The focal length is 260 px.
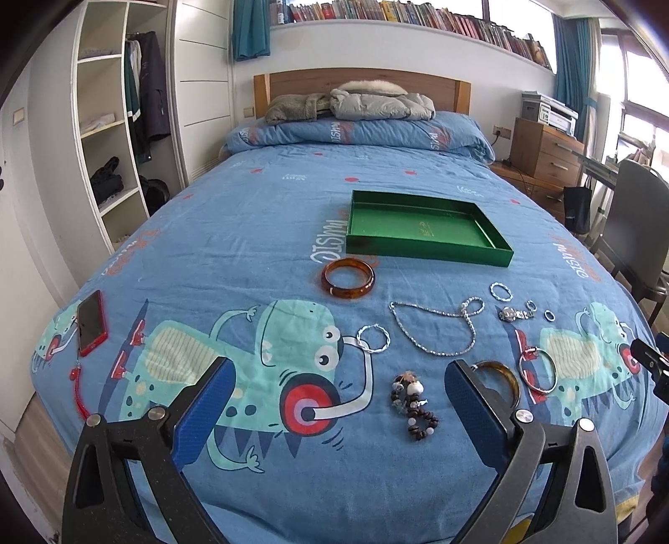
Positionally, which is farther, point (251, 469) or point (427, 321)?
point (427, 321)

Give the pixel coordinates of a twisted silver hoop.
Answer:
[373, 338]

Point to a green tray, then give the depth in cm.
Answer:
(425, 227), 49.5 cm

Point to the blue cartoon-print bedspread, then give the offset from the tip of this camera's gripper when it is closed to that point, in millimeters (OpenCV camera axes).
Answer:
[259, 234], offset (-157, -134, 348)

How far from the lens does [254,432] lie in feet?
0.702

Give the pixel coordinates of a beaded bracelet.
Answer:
[412,404]

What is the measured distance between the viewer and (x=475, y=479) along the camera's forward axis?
0.166 metres

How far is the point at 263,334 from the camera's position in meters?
0.305

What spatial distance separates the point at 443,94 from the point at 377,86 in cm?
57.4

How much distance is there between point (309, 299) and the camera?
345 mm

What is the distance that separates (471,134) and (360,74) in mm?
873

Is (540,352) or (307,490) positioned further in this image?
(540,352)

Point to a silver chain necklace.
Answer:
(435,327)

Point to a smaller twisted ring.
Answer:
(501,291)

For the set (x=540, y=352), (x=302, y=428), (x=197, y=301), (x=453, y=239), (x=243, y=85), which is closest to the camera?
(x=302, y=428)

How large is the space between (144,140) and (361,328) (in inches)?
57.04

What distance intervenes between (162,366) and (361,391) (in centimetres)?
25.2

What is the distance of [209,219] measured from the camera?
55.7 centimetres

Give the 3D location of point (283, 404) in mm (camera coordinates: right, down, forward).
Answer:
(-58, 122, 240)

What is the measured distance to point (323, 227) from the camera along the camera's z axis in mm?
490

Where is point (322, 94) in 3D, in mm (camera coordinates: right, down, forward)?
(-106, -1137, 1228)

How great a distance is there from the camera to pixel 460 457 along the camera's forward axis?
0.612 ft

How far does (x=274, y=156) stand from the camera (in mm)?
1048
